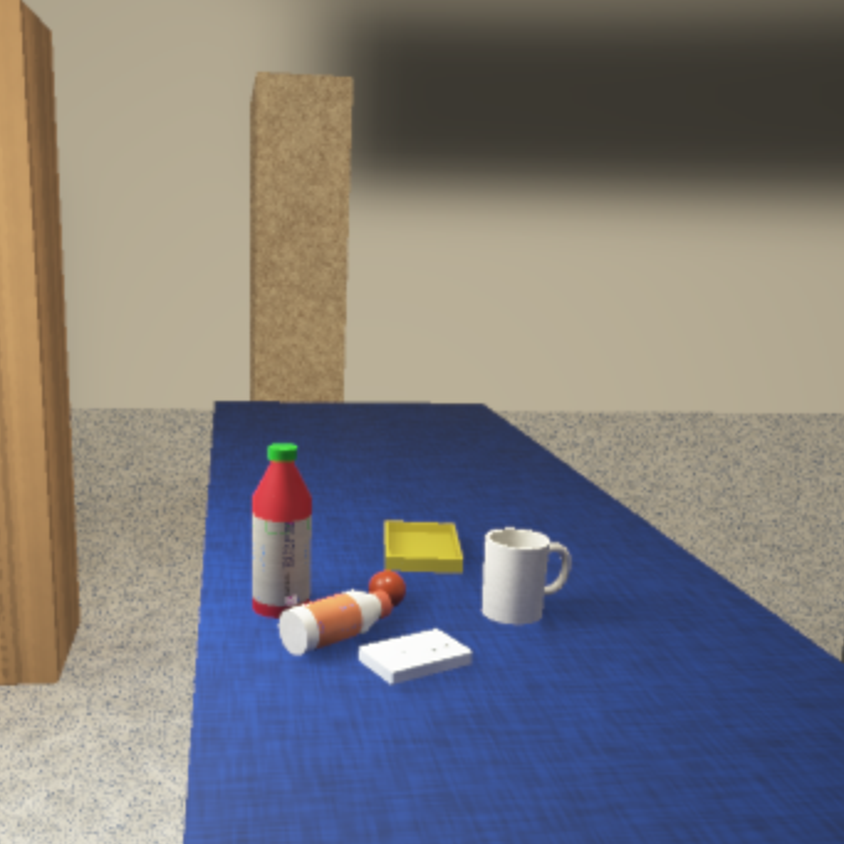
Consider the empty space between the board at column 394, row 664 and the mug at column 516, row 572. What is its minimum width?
~9.1 cm

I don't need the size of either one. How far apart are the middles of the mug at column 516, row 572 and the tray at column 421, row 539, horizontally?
~21.8 cm

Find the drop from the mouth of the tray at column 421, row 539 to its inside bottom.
~1.4 cm

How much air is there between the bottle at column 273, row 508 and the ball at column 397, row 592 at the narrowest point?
~6.6 cm

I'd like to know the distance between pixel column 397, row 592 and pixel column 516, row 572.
~13.4 cm

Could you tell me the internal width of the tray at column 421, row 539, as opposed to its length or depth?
~8.8 cm

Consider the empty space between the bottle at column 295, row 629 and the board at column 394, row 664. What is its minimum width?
~3.0 cm

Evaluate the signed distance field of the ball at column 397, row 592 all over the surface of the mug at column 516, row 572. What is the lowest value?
~8.8 cm

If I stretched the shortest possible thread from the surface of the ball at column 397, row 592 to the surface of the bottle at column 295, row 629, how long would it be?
~1.8 cm

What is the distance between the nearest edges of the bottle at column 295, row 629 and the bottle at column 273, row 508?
~4.8 cm

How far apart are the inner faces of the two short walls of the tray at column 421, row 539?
~14.1 cm

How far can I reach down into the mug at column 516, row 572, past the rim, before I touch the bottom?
~8.6 cm

